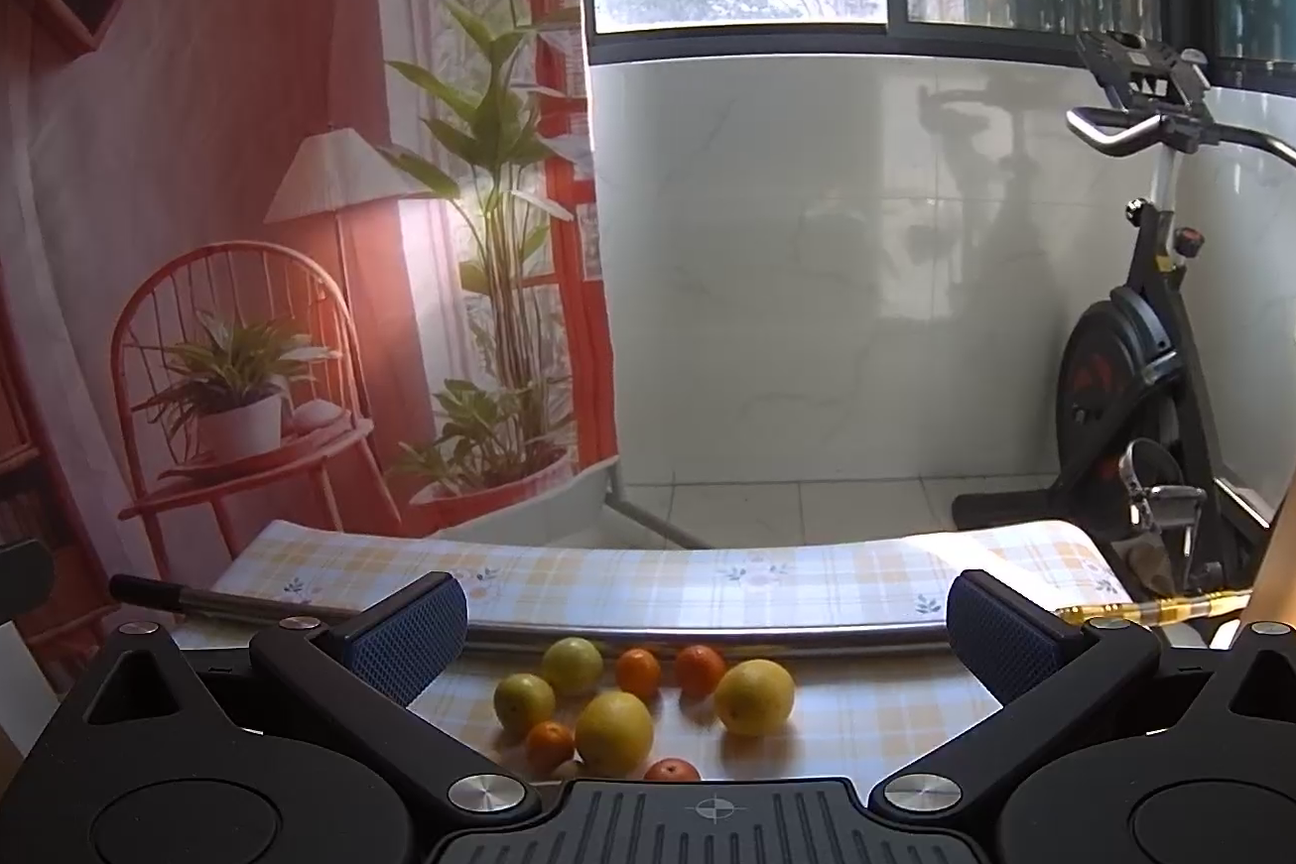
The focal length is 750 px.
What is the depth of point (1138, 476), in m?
0.870
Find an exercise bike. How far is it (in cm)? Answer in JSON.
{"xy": [1139, 477], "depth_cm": 86.8}
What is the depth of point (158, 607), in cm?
62.5
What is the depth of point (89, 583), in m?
0.849
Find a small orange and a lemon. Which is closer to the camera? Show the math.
Small orange: at (638, 670), depth ≈ 54.8 cm
Lemon: at (753, 700), depth ≈ 49.1 cm
Depths: 49.1 < 54.8
Closer: lemon
